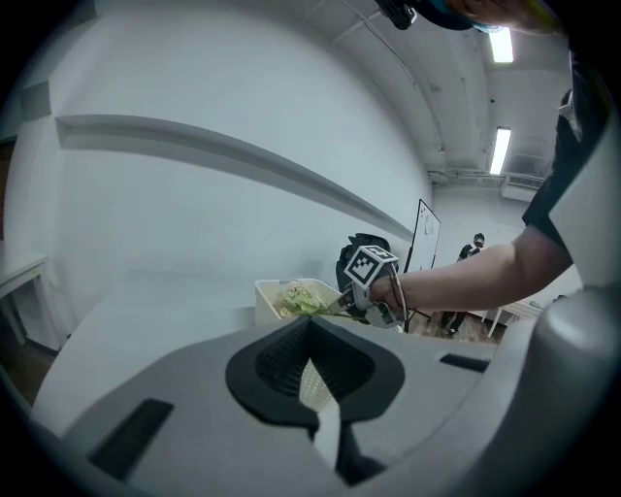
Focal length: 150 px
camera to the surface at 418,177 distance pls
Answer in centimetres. 234.4 centimetres, roughly.
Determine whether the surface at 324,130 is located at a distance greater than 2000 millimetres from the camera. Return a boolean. False
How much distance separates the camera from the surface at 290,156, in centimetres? 82.3 centimetres.
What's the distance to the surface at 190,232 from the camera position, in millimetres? It's roughly 692 millimetres from the lens.
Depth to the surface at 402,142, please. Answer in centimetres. 176.0 centimetres from the camera.
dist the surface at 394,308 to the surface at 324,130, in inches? Somewhere around 47.8 inches.
